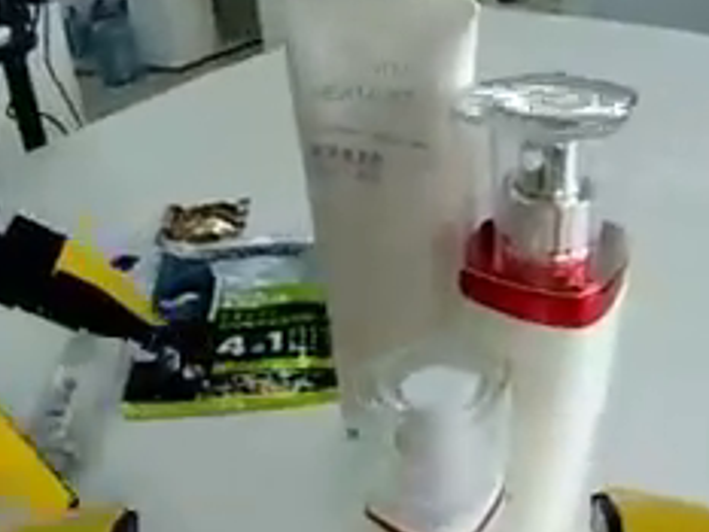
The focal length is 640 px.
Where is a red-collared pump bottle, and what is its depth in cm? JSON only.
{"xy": [543, 272], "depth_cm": 14.3}
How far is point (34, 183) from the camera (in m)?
0.55
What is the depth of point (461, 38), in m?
0.15
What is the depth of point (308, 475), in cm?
25.0
